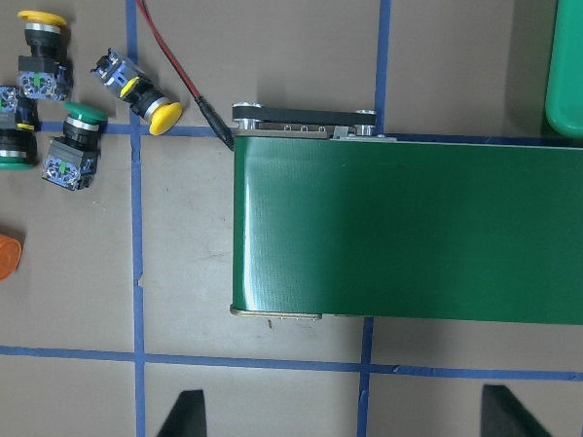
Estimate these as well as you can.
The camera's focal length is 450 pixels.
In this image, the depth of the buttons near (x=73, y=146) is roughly 17 inches.
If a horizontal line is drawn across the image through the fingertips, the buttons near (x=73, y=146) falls above it.
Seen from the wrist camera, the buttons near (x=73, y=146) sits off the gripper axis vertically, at 4 inches up.
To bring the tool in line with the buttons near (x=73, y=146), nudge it left.
